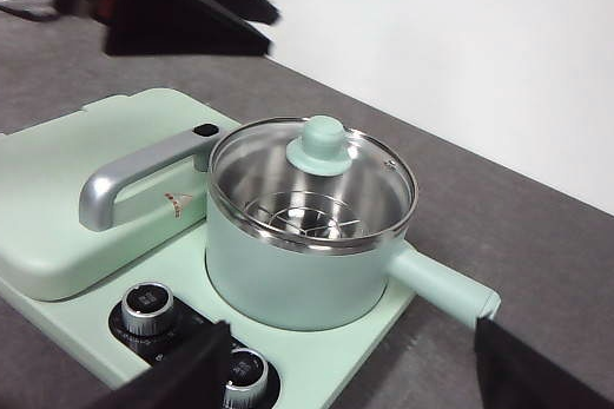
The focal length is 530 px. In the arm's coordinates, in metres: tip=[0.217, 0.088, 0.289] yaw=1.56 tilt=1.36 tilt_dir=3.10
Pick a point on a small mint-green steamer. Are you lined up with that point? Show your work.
Small mint-green steamer: pixel (291, 270)
Spot straight below the gripper: below the image
Gap right in the image ≈ -0.018 m
Gap up in the image ≈ 0.187 m
Image right, in the arm's axes = (cos(yaw), sin(yaw)) = (cos(1.56), sin(1.56)) = (0.011, 1.000)
Image up, in the arm's axes = (-sin(yaw), cos(yaw)) = (-1.000, 0.011)
Move = gap right · image right + gap up · image up = -0.018 · (0.011, 1.000) + 0.187 · (-1.000, 0.011) = (-0.187, -0.016) m
New position = tip + move = (0.217, 0.088) + (-0.187, -0.016) = (0.030, 0.072) m
Length of the move = √((-0.187)² + (-0.016)²) = 0.188 m
Lined up (within 0.02 m)? 0.188 ≥ 0.02, so no
